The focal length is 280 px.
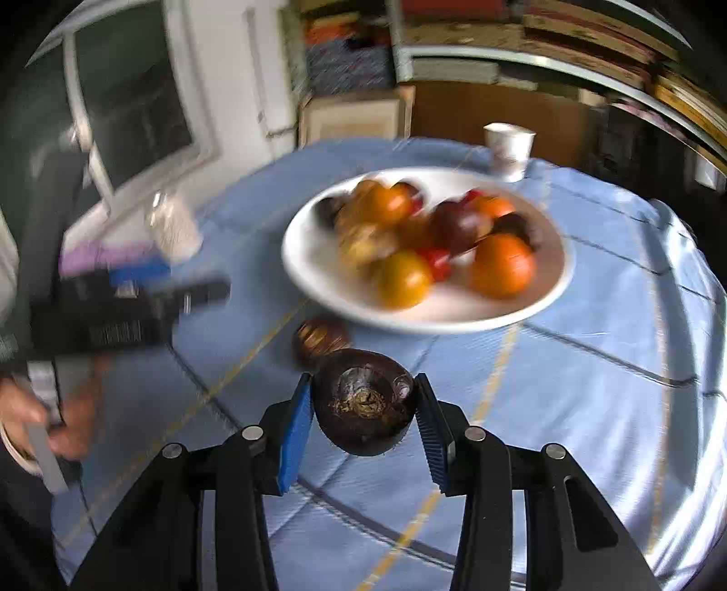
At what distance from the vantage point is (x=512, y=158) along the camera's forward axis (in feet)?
1.104

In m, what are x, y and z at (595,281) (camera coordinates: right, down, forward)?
(0.225, -0.028, 0.204)

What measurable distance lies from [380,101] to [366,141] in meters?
0.774

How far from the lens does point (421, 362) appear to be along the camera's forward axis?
0.178 metres

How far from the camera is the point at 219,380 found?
185 mm

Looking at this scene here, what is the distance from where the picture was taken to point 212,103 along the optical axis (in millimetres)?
919

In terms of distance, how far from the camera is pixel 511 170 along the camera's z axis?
353mm

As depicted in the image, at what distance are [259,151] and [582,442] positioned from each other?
1648mm

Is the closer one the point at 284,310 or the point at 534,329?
the point at 534,329

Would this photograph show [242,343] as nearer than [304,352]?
No

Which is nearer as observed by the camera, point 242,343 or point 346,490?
point 346,490

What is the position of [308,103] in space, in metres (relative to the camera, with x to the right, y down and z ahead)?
(-0.325, -1.179, 1.253)

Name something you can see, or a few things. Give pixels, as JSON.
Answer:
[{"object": "plate", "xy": [314, 272]}]

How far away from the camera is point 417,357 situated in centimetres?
18.0

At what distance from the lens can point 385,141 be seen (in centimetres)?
54.9

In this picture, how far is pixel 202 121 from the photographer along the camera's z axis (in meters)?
0.966

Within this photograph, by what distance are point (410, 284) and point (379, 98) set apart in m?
1.332

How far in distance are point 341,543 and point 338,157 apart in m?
0.584
